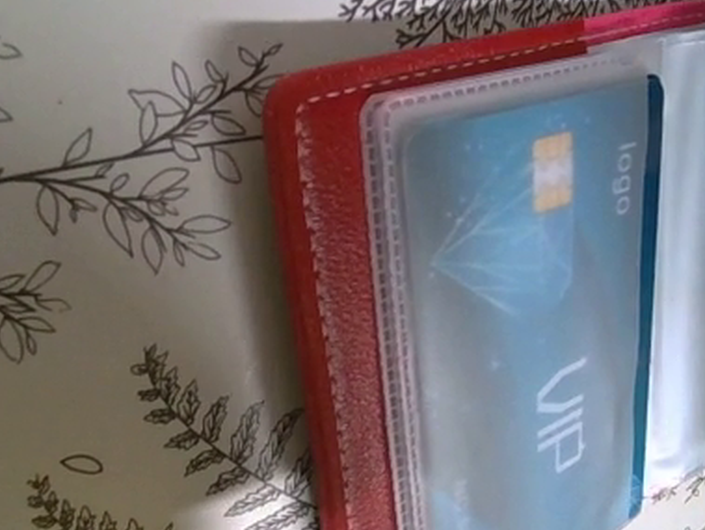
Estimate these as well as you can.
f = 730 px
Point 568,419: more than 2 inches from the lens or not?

yes

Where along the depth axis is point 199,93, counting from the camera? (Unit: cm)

Depth: 9 centimeters.

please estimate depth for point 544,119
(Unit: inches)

Its depth is about 4 inches.

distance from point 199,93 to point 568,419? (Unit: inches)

~3 inches

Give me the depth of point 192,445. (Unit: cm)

Close to 10 centimeters.

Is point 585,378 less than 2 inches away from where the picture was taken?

no

